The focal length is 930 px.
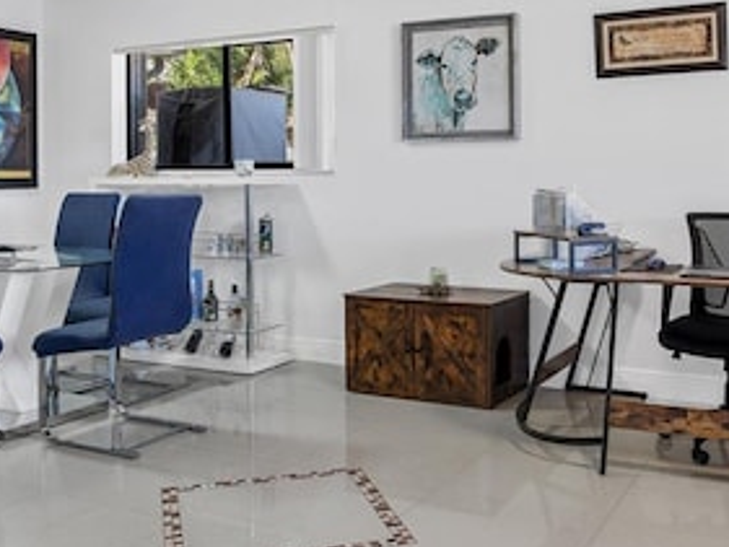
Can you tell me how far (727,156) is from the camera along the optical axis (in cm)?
467

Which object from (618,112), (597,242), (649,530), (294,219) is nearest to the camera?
(649,530)

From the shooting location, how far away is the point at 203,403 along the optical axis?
16.5ft

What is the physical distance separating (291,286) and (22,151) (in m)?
2.41

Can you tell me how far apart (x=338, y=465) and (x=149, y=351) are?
278 cm

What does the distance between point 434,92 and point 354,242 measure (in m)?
1.06

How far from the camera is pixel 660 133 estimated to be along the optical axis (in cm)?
484

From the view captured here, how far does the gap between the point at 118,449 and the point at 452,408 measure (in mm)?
1695

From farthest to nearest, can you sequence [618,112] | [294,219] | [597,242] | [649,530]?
[294,219], [618,112], [597,242], [649,530]

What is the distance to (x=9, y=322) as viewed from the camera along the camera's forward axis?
4.34 meters

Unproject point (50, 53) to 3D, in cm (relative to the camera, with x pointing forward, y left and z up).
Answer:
(710, 235, 166)

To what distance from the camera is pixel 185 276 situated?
4.37 metres

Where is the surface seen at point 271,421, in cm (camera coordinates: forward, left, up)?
(461, 46, -73)

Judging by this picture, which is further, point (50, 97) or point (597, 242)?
point (50, 97)

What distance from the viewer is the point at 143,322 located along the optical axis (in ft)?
13.6

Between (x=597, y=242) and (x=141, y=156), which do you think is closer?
(x=597, y=242)

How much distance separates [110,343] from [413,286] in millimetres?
1979

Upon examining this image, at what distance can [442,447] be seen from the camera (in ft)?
13.5

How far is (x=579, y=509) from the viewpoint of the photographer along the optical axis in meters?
3.29

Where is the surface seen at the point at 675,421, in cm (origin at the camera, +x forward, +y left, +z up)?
(368, -125, -59)

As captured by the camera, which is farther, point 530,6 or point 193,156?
point 193,156

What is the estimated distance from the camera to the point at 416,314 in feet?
16.3

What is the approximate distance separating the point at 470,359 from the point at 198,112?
2963 millimetres
